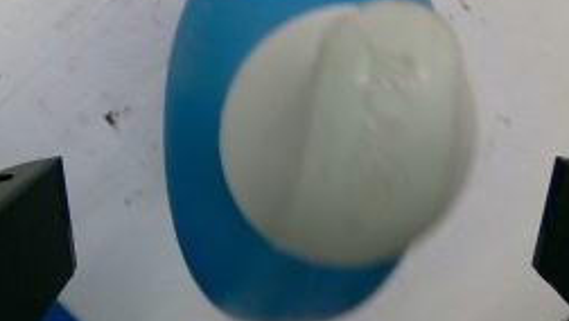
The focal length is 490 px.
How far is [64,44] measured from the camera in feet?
0.75

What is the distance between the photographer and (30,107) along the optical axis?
0.23 meters

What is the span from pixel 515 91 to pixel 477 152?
0.122 ft

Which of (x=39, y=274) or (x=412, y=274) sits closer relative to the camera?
(x=39, y=274)

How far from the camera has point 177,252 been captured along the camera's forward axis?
0.25 meters

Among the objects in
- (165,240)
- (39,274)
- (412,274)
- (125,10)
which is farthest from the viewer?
(412,274)

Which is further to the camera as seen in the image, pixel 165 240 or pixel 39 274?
pixel 165 240

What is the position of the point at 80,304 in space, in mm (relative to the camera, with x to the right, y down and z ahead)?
(-108, 76, 251)

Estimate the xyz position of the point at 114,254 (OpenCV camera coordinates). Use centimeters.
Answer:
(-8.9, 4.9, 25.0)

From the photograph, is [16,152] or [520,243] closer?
[16,152]

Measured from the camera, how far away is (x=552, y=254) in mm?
98

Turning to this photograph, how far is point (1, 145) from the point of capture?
233 millimetres

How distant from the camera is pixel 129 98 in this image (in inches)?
9.37

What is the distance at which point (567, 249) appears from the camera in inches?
3.68

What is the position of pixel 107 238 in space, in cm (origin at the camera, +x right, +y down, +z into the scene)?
(-9.2, 4.0, 24.8)

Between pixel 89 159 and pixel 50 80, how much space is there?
4.2 centimetres

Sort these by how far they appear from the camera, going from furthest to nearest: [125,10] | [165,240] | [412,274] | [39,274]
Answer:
[412,274], [165,240], [125,10], [39,274]

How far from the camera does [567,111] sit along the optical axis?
0.27 m

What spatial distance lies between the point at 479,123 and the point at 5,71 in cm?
24.0

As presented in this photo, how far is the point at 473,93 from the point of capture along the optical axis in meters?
0.26

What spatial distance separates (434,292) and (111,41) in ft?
0.71

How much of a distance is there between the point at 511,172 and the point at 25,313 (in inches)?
10.01

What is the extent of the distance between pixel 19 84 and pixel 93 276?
0.10 m
